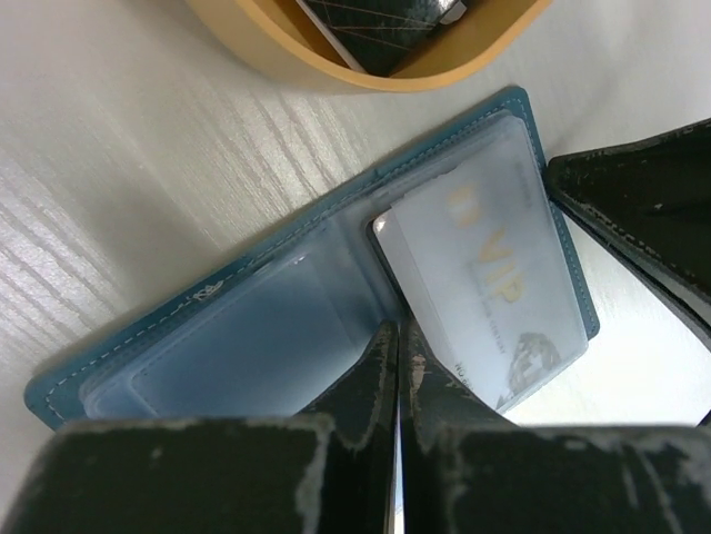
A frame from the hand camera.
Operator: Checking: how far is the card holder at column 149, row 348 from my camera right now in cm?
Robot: 11.8
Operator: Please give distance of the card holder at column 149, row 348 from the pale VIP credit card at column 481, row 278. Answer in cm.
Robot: 9.3
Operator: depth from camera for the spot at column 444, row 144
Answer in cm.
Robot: 13.7
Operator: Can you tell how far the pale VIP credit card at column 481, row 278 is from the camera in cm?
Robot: 14.6
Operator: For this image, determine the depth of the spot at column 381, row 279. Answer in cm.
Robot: 13.8
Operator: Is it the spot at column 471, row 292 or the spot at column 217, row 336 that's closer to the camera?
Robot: spot at column 217, row 336
